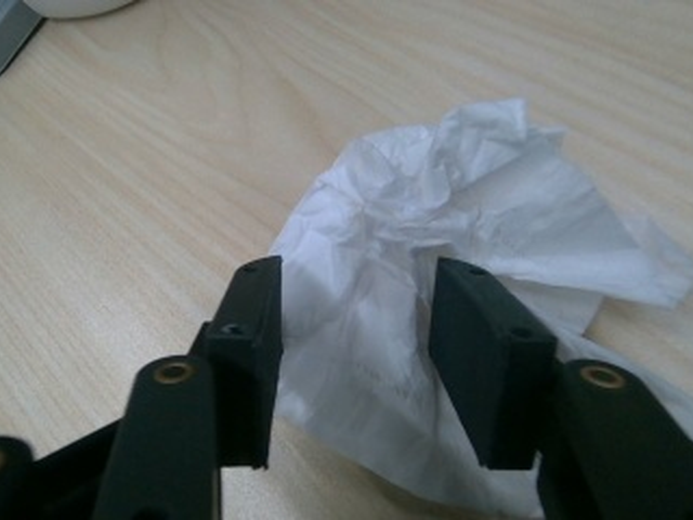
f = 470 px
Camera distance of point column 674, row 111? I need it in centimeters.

It's 13.0 cm away.

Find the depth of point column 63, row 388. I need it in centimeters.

I'd say 11.9 cm.

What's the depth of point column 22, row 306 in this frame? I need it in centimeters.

Estimated at 12.9 cm.

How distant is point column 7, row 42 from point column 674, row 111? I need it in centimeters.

21.4 cm

